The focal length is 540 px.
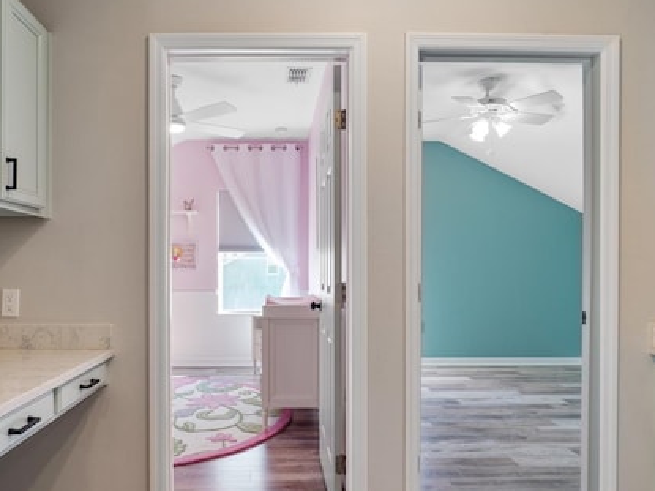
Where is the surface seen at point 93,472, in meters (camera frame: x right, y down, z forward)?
(-0.97, 0.95, 2.14)

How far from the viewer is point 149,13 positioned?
223cm

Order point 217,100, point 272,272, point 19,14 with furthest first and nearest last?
point 272,272 > point 217,100 > point 19,14

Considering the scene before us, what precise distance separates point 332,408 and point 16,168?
1.68 m

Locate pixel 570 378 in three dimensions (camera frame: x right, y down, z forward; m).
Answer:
(2.48, 1.37, 5.82)

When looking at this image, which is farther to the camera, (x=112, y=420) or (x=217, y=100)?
(x=217, y=100)

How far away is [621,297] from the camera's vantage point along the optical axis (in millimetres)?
2407

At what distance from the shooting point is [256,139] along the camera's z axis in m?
6.16

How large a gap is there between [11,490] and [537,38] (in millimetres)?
2870

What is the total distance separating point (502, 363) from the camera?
6470mm

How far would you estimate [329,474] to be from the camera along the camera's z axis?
8.74 feet

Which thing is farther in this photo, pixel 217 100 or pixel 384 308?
pixel 217 100

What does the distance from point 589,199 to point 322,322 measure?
1.39m

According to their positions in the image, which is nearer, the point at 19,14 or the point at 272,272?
the point at 19,14

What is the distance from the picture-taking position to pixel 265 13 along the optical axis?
7.48ft

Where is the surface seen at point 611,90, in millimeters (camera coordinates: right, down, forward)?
(1166, -637, 2417)

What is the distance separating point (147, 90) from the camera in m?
2.22

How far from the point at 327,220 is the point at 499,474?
5.71 ft

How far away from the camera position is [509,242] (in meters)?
6.60

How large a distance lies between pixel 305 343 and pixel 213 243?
2.68 metres

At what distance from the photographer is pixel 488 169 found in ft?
21.7

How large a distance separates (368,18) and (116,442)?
205cm

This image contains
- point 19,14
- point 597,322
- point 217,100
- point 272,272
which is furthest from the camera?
point 272,272
